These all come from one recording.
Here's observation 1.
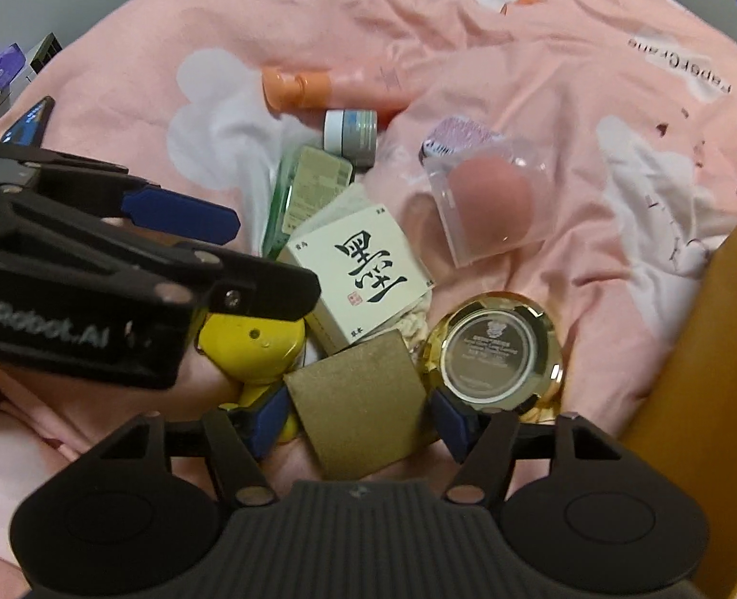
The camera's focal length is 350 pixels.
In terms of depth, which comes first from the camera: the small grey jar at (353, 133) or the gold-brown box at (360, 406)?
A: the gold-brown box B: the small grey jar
A
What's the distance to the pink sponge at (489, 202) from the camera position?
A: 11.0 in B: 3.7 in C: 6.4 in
C
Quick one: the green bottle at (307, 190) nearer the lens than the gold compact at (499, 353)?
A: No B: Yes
A
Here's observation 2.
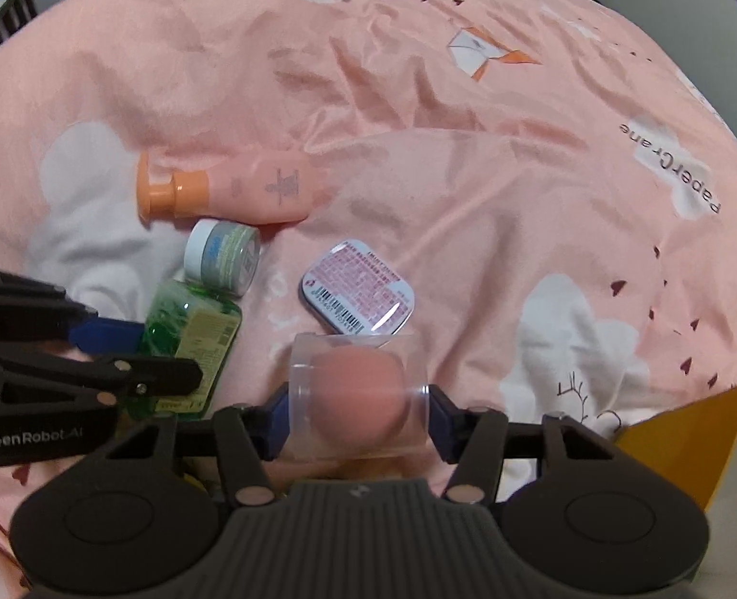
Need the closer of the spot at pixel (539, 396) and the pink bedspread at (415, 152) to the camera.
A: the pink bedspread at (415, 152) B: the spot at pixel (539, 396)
B
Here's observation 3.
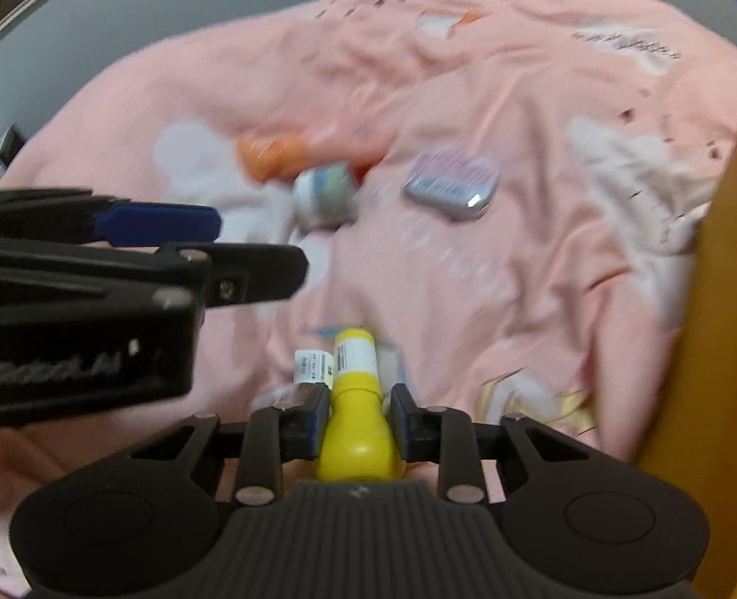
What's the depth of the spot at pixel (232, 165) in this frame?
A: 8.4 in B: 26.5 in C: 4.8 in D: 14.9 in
A
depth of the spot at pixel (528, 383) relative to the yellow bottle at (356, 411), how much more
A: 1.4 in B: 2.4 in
B
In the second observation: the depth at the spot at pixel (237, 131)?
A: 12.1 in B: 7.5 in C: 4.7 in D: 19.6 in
B
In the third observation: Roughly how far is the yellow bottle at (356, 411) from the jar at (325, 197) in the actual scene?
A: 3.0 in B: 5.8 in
B
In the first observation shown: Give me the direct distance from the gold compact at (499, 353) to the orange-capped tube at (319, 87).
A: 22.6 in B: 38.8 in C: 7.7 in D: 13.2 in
C
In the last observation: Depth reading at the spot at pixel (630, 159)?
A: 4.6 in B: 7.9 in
B
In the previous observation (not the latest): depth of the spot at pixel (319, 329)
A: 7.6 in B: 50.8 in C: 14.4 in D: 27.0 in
A
